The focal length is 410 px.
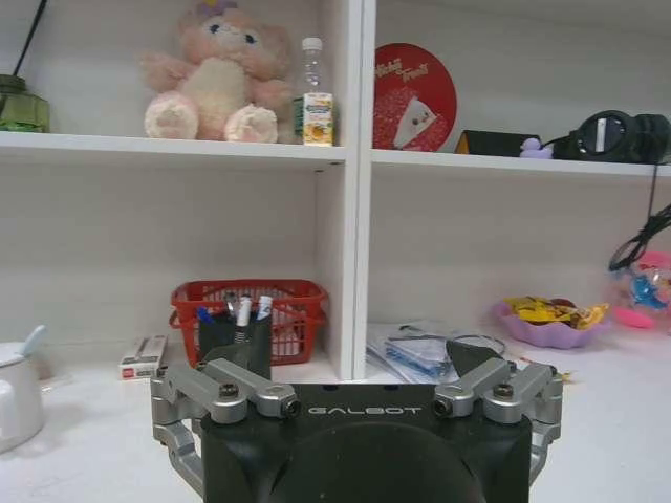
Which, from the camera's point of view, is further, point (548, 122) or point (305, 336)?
point (548, 122)

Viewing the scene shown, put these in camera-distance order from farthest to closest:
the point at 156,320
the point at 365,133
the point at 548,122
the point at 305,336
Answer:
the point at 548,122 > the point at 156,320 > the point at 305,336 > the point at 365,133

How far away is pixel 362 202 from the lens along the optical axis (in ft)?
1.943

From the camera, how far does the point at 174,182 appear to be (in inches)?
29.78

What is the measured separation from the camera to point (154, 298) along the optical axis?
774 mm

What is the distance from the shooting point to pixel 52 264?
2.395 ft

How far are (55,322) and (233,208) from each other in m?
0.384

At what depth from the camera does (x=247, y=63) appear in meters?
0.674

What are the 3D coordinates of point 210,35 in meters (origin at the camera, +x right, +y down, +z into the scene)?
(-0.196, -0.357, 0.660)

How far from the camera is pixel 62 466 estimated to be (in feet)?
1.324

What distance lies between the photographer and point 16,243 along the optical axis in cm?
71.4

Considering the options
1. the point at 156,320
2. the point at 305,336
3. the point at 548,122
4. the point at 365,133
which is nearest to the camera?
the point at 365,133

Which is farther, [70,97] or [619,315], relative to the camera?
[619,315]

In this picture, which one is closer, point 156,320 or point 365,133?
point 365,133

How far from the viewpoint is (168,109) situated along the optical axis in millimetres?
544

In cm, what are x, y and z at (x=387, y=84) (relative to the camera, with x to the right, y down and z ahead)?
(10.2, -31.1, 74.4)

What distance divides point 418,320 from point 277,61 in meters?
0.585

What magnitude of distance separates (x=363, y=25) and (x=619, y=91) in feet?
2.366

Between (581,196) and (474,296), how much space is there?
0.345 metres

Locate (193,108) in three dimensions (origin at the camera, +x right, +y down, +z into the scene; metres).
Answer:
(-0.202, -0.214, 0.597)

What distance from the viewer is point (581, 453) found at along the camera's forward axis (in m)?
0.442

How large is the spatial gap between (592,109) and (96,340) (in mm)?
1153

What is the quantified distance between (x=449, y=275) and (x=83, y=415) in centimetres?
70.6
